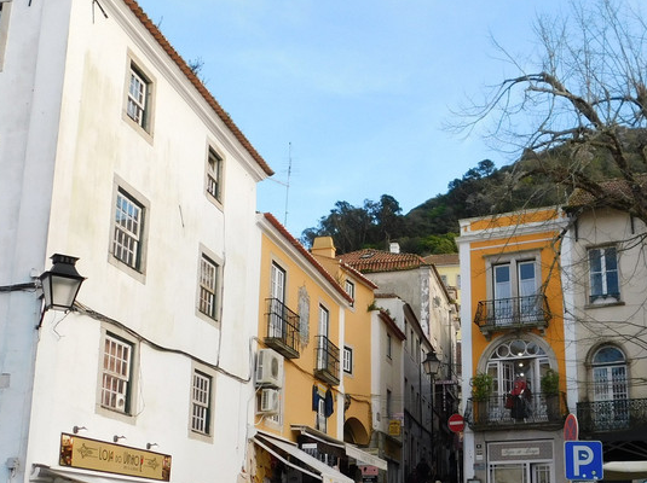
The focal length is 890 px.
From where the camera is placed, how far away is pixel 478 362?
1173 inches

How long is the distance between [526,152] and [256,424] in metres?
9.09

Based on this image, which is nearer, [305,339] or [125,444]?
[125,444]

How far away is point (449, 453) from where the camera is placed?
4881 cm

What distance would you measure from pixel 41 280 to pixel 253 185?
32.4 feet

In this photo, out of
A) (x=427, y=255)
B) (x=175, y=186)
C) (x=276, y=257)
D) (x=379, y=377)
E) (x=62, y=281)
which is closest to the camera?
(x=62, y=281)

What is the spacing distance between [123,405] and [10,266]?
3.22 metres

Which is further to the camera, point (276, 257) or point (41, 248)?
point (276, 257)

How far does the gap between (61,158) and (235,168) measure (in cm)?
755

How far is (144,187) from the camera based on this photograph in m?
17.1

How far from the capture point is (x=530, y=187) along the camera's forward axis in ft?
70.0

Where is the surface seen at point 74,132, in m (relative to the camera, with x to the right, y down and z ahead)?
(-3.97, -1.73, 14.92)

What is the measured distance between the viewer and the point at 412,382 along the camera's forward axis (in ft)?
136

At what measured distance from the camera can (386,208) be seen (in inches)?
3137

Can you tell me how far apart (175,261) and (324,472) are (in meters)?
7.09

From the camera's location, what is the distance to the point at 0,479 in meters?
12.5

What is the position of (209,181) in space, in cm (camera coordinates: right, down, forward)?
(-251, -131, 2041)

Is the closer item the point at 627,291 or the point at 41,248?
the point at 41,248

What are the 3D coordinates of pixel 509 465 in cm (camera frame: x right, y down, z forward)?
(605, 728, 2818)

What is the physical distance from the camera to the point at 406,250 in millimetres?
69845

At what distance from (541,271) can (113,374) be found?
717 inches

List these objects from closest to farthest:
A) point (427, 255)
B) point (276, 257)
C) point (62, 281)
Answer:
point (62, 281) < point (276, 257) < point (427, 255)

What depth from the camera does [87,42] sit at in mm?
15708
